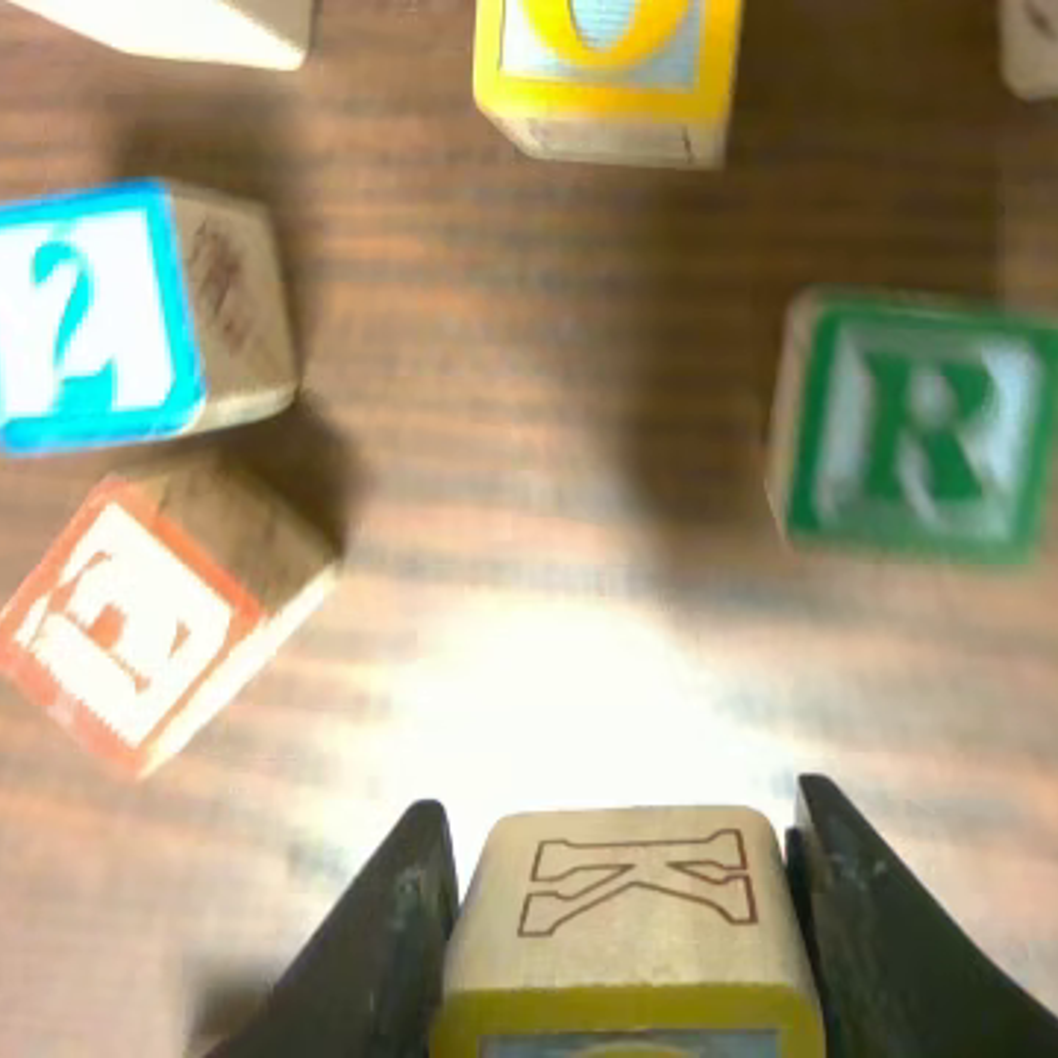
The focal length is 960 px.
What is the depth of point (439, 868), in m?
0.088
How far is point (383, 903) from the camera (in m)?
0.074
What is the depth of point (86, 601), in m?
0.128
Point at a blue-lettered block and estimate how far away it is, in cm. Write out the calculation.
Pixel: (119, 277)
Endpoints: (101, 189), (149, 440)
Apparent span = √((149 − 101)² + (440 − 189)²) = 256 px
Real span ≈ 3.1 cm
Distance from the camera = focal length × real span / apparent span = 960 × 3.1 / 256 = 11.6 cm
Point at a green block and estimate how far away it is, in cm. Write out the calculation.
Pixel: (921, 380)
Endpoints: (897, 553), (933, 303)
Apparent span = √((933 − 897)² + (553 − 303)²) = 253 px
Real span ≈ 3.0 cm
Distance from the camera = focal length × real span / apparent span = 960 × 3.0 / 253 = 11.4 cm
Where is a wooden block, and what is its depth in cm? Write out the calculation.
Pixel: (627, 953)
Endpoints: (454, 933), (797, 933)
Apparent span = 797 − 454 = 343 px
Real span ≈ 2.9 cm
Distance from the camera = focal length × real span / apparent span = 960 × 2.9 / 343 = 8.1 cm
